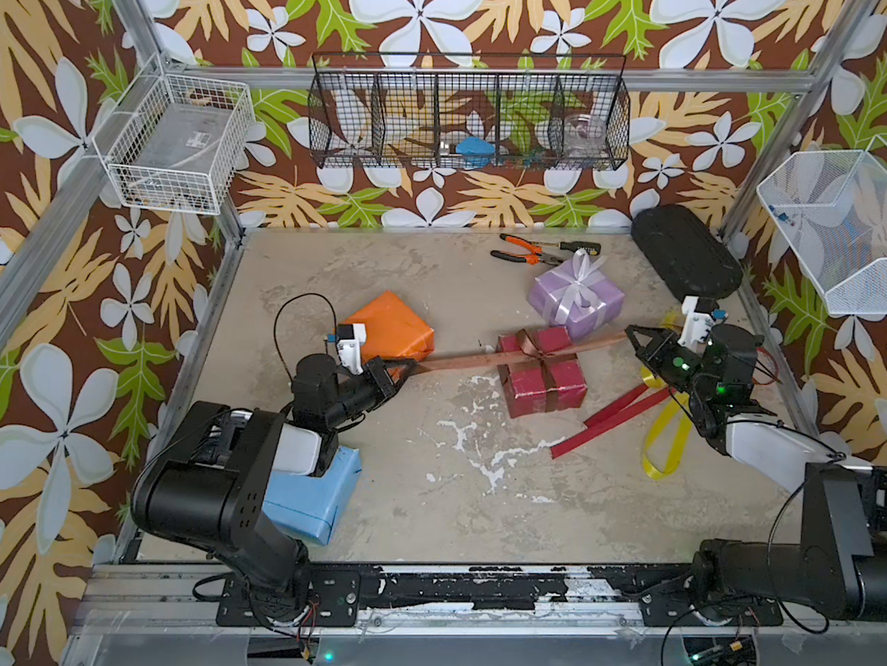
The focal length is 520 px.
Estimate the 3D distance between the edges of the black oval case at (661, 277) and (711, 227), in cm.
17.5
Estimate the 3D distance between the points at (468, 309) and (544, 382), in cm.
26.2
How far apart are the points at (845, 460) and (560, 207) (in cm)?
81.7
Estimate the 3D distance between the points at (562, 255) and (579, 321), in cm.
23.9
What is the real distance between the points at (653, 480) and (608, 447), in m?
0.09
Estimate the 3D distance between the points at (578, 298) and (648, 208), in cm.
37.3
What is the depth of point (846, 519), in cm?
44.4
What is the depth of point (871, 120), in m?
0.84
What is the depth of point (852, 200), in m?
0.89
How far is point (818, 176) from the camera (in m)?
0.97
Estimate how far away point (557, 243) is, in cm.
119.5
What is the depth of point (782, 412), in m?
0.95
